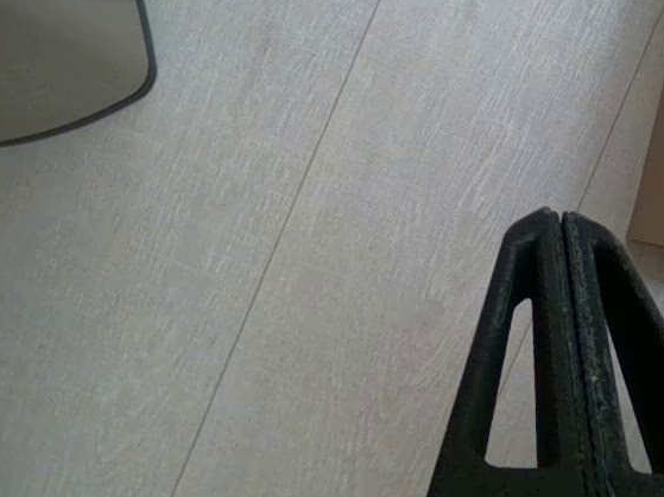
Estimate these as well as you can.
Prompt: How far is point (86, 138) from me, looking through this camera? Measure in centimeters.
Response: 62.9 centimeters

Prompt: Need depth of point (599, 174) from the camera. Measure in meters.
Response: 0.623 meters

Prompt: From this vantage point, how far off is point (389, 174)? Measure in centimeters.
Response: 62.8 centimeters

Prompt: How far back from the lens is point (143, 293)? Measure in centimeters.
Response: 63.8 centimeters

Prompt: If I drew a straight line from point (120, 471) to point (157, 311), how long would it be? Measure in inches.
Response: 5.2 inches

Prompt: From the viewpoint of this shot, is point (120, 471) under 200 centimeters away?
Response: yes

